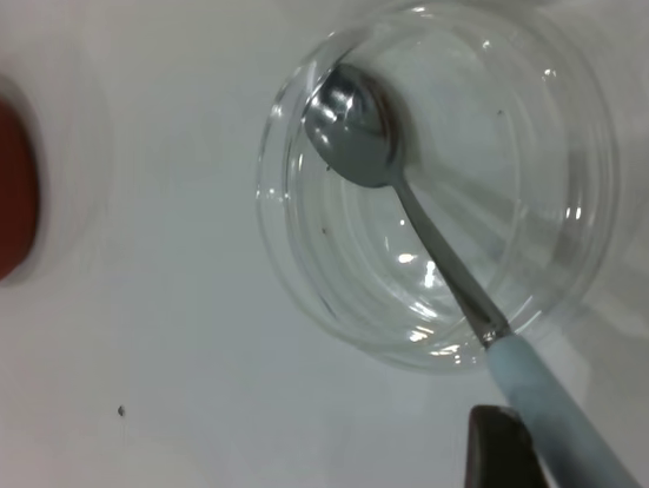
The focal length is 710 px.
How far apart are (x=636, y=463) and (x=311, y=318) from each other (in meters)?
0.093

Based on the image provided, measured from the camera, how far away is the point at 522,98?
0.160 meters

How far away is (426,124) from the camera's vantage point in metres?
0.176

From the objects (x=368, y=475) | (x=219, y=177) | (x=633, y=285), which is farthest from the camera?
(x=219, y=177)

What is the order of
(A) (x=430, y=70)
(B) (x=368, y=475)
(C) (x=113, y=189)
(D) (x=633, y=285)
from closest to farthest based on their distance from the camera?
(D) (x=633, y=285), (A) (x=430, y=70), (B) (x=368, y=475), (C) (x=113, y=189)

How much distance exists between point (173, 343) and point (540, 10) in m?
0.160

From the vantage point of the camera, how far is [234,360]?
0.229 meters

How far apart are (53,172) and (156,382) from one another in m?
0.098

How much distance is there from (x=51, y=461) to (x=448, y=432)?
0.206 m

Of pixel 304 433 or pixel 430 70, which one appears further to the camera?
pixel 304 433

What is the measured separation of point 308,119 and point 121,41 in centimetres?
9.5

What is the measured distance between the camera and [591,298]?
0.502ft

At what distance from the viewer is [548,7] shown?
154mm

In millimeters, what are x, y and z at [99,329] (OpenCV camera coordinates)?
(-87, 33, 280)

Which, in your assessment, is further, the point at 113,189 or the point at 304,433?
the point at 113,189

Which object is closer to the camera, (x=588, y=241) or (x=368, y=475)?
(x=588, y=241)

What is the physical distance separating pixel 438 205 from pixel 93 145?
153mm

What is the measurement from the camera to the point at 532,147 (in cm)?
15.9

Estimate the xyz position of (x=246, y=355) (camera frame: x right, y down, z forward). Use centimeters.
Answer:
(-2.5, 3.5, 22.6)

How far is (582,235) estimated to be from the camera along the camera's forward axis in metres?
0.153

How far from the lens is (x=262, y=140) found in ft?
0.702

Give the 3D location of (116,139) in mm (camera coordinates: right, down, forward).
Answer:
(-75, -38, 263)

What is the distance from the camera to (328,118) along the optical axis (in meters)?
0.190
